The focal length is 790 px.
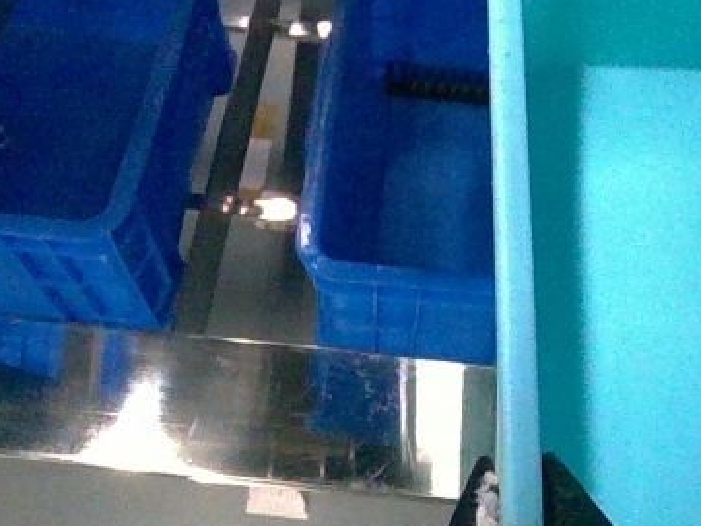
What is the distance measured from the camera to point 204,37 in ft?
2.127

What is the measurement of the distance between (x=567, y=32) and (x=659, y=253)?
0.196 feet

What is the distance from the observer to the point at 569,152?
0.642ft

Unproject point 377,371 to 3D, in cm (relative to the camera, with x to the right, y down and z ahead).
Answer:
(0.7, 2.9, 20.6)

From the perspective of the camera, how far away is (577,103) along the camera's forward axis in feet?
0.655

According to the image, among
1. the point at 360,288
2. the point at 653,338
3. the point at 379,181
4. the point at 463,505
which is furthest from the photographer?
the point at 379,181

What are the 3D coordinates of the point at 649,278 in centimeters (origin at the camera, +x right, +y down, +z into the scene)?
(7.2, 0.4, 18.2)

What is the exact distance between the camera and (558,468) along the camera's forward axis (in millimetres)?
87

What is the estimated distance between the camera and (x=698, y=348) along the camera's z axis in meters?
0.176

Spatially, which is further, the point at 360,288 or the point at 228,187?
the point at 228,187

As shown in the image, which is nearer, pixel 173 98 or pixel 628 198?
pixel 628 198

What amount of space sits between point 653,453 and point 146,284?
0.450m

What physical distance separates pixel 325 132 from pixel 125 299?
7.20 inches

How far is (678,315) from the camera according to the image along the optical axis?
179mm

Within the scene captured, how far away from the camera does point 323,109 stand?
560 mm

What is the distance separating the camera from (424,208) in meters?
0.700

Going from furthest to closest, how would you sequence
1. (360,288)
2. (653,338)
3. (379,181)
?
(379,181)
(360,288)
(653,338)

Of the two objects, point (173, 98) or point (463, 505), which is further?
point (173, 98)

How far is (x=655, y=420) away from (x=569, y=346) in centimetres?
2.6

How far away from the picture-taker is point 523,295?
0.087 meters

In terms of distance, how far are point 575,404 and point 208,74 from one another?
1.851 feet

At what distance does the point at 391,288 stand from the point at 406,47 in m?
0.317

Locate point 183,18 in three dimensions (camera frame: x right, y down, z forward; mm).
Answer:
(-122, -181, 608)
